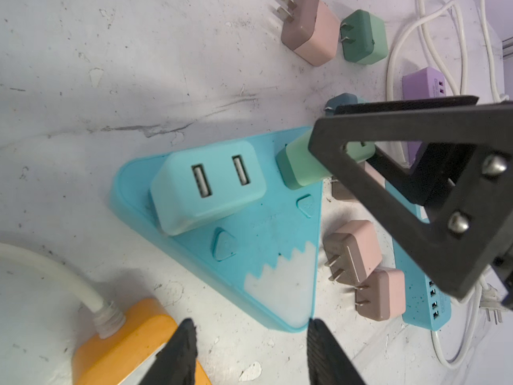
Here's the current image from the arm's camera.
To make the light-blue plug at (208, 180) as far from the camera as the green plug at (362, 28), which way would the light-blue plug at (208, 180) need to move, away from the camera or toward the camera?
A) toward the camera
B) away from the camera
B)

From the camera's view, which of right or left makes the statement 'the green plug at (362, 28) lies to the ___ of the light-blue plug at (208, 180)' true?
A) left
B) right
B)

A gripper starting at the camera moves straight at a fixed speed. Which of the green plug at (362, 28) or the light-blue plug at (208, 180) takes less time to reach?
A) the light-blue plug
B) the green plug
A)

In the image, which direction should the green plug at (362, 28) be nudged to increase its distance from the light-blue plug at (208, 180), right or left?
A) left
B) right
B)

